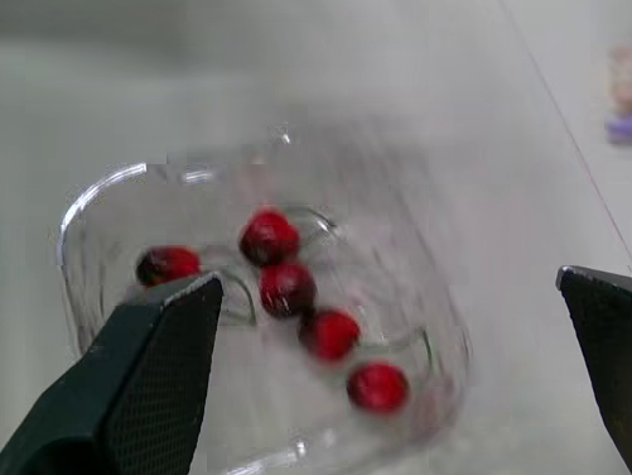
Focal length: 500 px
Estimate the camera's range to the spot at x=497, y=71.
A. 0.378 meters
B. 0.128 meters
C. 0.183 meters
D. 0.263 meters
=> A
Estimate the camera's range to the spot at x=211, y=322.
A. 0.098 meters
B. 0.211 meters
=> A
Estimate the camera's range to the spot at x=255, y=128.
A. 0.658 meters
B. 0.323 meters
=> B
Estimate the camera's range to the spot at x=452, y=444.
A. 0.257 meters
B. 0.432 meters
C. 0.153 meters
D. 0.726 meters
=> A
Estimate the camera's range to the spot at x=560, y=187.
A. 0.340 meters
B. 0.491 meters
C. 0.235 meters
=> A
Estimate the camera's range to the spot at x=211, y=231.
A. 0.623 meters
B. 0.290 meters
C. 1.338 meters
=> B
